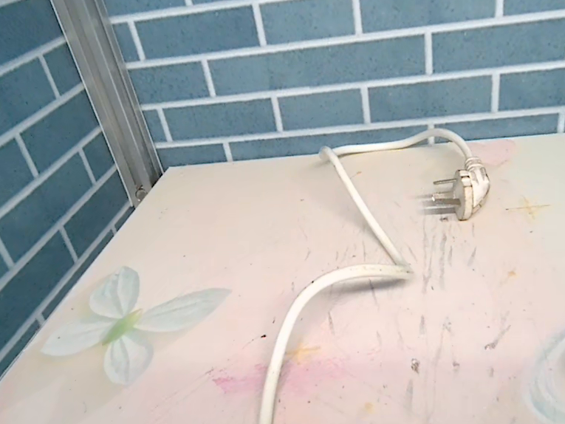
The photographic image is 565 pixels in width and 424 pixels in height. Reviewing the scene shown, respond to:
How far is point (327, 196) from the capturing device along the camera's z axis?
0.419 meters

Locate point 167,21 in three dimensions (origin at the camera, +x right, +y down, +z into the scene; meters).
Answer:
(-0.108, -0.170, 0.503)

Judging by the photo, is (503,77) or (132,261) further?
(503,77)

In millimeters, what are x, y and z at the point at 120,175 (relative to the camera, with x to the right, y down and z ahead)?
(-171, -35, 562)

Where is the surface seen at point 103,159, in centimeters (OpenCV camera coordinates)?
(-17.9, -4.9, 53.6)

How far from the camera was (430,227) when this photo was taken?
1.151ft

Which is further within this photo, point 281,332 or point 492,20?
point 492,20

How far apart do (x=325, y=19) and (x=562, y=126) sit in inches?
9.82

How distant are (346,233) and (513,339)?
0.146 meters

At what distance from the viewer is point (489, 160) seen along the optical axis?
410mm

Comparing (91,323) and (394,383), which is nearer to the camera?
(394,383)

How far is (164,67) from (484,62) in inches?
12.42

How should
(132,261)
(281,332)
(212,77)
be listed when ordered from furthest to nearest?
(212,77) > (132,261) > (281,332)

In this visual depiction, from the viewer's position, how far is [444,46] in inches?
17.81

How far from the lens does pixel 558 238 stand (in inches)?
12.18

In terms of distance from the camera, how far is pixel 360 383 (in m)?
0.252

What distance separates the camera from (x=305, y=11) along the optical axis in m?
0.467

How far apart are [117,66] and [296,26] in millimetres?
182

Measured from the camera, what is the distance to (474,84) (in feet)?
1.518

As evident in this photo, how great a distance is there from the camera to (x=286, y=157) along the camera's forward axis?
499 mm

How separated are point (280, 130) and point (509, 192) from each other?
0.827 feet

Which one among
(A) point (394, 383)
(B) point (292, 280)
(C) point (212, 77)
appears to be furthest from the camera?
(C) point (212, 77)

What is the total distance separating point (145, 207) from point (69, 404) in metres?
0.208
